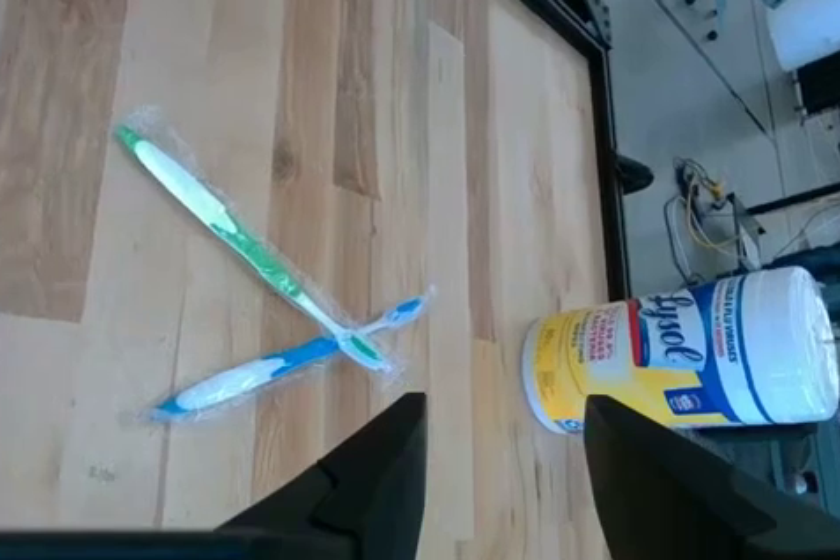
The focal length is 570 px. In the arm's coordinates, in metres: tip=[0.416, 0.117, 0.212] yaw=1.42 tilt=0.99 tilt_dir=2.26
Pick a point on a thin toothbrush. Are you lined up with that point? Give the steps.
Thin toothbrush: pixel (235, 381)
Where the gripper would land if lowered straight down: (126, 463)
Error right in the image ≈ 0.044 m
Error up in the image ≈ 0.043 m
Image right, in the arm's axes = (cos(yaw), sin(yaw)) = (cos(1.42), sin(1.42)) = (0.150, 0.989)
Image up, in the arm's axes = (-sin(yaw), cos(yaw)) = (-0.989, 0.150)
Move = error right × image right + error up × image up = 0.044 × (0.150, 0.989) + 0.043 × (-0.989, 0.150) = (-0.036, 0.050) m
Target = tip + move = (0.416, 0.117) + (-0.036, 0.050) = (0.380, 0.167) m
Length of the move = √((-0.036)² + 0.050²) = 0.062 m
Lined up (within 0.02 m)? 0.062 ≥ 0.02, so no
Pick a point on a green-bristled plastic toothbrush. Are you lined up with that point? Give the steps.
Green-bristled plastic toothbrush: pixel (184, 185)
Where the gripper would land if lowered straight down: (126, 463)
Error right in the image ≈ 0.001 m
Error up in the image ≈ 0.139 m
Image right, in the arm's axes = (cos(yaw), sin(yaw)) = (cos(1.42), sin(1.42)) = (0.150, 0.989)
Image up, in the arm's axes = (-sin(yaw), cos(yaw)) = (-0.989, 0.150)
Move = error right × image right + error up × image up = 0.001 × (0.150, 0.989) + 0.139 × (-0.989, 0.150) = (-0.137, 0.022) m
Target = tip + move = (0.416, 0.117) + (-0.137, 0.022) = (0.279, 0.139) m
Length of the move = √((-0.137)² + 0.022²) = 0.139 m
Lined up (within 0.02 m)? 0.139 ≥ 0.02, so no
